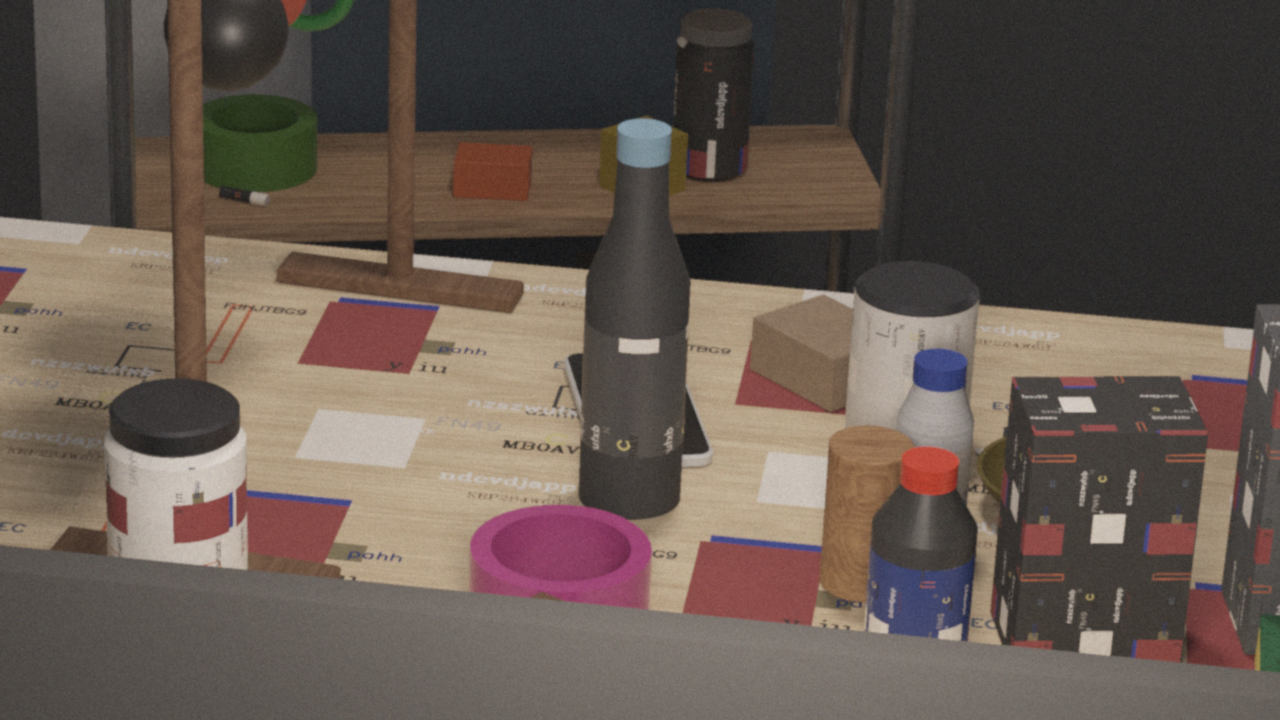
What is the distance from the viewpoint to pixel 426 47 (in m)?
4.299

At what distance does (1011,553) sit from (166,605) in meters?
0.662

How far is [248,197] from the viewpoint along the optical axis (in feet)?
9.797

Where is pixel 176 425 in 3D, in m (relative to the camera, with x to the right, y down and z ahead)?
(-0.240, 0.034, 1.822)

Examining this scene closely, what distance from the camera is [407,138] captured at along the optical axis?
2258 millimetres

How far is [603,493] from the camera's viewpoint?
80.03 inches

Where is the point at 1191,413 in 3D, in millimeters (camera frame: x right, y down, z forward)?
(291, 28, 1857)

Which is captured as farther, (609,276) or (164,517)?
(609,276)

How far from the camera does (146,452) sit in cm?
182.0

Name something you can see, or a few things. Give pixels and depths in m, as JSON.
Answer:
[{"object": "box", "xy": [1098, 515], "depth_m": 1.855}, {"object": "bottle", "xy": [635, 340], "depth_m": 1.986}]

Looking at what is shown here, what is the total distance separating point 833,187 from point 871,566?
1242 mm

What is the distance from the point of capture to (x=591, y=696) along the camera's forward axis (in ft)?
4.406

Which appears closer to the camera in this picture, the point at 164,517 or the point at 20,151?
the point at 164,517

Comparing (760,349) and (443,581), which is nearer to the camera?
(443,581)

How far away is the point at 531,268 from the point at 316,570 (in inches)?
18.04

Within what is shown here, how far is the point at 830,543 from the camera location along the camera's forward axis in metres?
1.954

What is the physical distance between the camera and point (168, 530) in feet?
6.017

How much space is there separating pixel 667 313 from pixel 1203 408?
40.2cm
